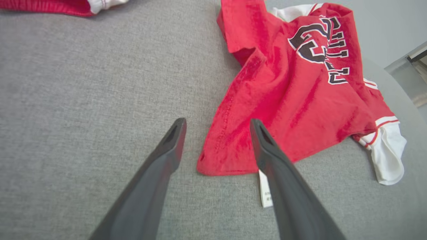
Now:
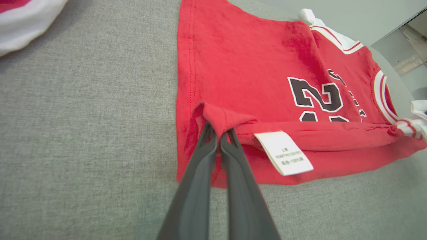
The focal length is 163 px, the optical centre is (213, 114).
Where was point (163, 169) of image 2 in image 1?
[214, 96]
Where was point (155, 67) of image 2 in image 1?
[209, 35]
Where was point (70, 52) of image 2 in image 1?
[154, 15]
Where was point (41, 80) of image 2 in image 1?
[137, 26]
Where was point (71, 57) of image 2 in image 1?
[155, 18]
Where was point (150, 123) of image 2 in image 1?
[206, 67]
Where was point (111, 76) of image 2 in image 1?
[180, 34]
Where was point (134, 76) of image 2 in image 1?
[195, 37]
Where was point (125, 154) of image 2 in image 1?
[189, 80]
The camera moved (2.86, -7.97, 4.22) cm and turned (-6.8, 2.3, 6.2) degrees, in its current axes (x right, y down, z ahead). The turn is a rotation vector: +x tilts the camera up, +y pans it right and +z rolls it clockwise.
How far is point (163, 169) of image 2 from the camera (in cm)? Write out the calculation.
In image 1: (214, 96)
Lens distortion: small
Without the rotation = (214, 96) rotated by (6.8, -2.3, -6.2) degrees = (204, 76)
Shift in y = 76 - 169 = -93 px
Pixels from centre = 76 - 114 = -38 px
Depth = (focal length * move down - pixels from centre * move ahead) / shift = (163 * (-7.97) - (-38) * 4.22) / (-93) = (-1299.11 - (-160.36)) / (-93) = -1138.75 / (-93) = 12.2 cm
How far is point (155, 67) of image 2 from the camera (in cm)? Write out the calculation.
In image 1: (209, 35)
Lens distortion: small
Without the rotation = (209, 35) rotated by (6.8, -2.3, -6.2) degrees = (192, 11)
Shift in y = 11 - 67 = -56 px
Pixels from centre = 11 - 114 = -103 px
Depth = (focal length * move down - pixels from centre * move ahead) / shift = (163 * (-7.97) - (-103) * 4.22) / (-56) = (-1299.11 - (-434.66)) / (-56) = -864.45 / (-56) = 15.4 cm
